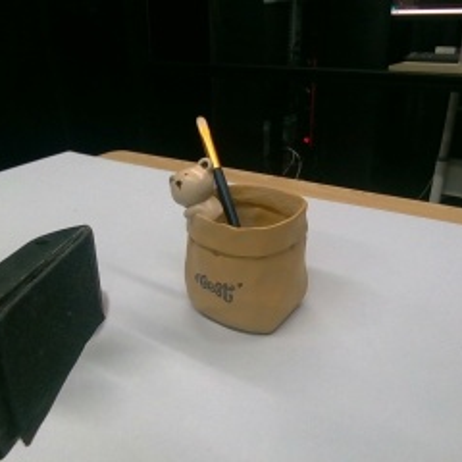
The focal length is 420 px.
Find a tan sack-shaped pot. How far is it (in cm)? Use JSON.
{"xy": [245, 264], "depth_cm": 24.7}
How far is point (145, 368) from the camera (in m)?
0.25
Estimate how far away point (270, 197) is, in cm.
29.5
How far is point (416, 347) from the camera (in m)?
0.26
